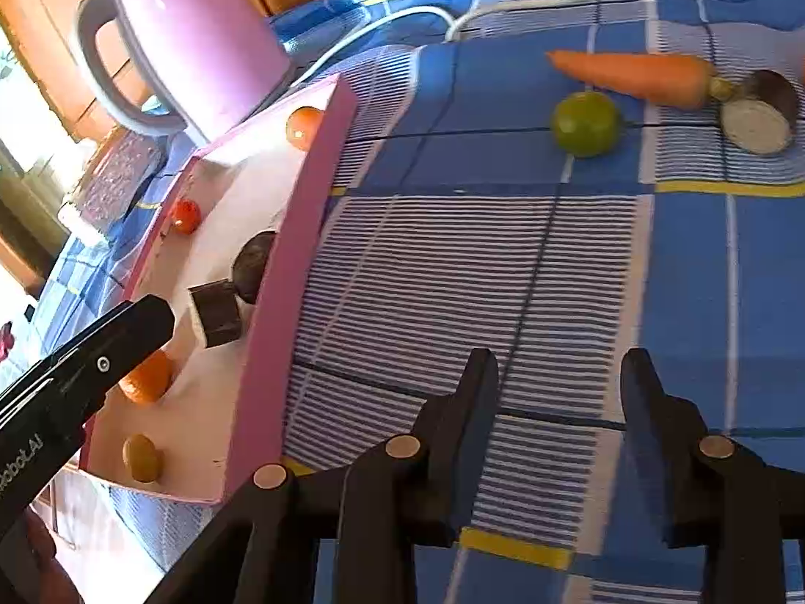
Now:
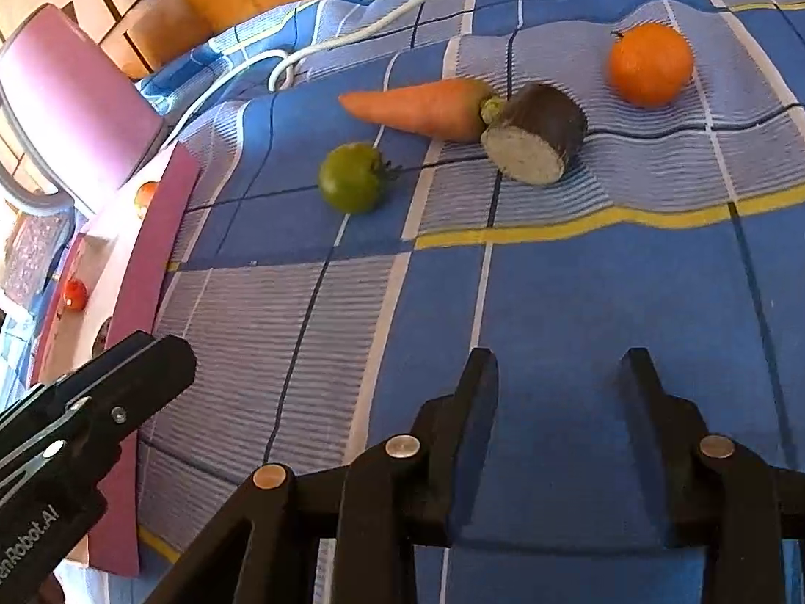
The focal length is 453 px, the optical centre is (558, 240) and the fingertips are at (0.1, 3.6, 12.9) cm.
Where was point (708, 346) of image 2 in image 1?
out of view
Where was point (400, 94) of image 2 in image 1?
[620, 58]
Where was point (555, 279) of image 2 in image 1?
[792, 227]
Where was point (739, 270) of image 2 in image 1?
out of view
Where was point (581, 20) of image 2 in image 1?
[760, 24]
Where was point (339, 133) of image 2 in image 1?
[535, 87]
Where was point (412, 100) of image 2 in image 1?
[634, 65]
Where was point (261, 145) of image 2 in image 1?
[441, 89]
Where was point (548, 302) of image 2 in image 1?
[789, 244]
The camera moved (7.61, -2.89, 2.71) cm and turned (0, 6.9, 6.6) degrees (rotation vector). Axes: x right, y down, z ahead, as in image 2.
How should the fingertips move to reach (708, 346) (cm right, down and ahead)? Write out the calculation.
Same point in image 1: out of view, so can't triangulate
Depth by eye ≈ 12.8 cm
Right of the camera ≈ 4.5 cm
Down from the camera ≈ 3.2 cm
From the fingertips = (right, down, depth) - fingertips = (4.5, 3.2, 12.8) - (0.1, 3.6, 12.9) = (4.4, -0.4, -0.1) cm
Between the fingers? maybe
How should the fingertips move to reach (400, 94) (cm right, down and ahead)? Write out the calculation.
Same point in image 1: (620, 58)
Lens distortion: too large to triangulate
Depth by eye ≈ 21.8 cm
Right of the camera ≈ -8.3 cm
Down from the camera ≈ -7.6 cm
From the fingertips = (right, down, depth) - fingertips = (-8.3, -7.6, 21.8) - (0.1, 3.6, 12.9) = (-8.4, -11.2, 8.9) cm
Between the fingers? no
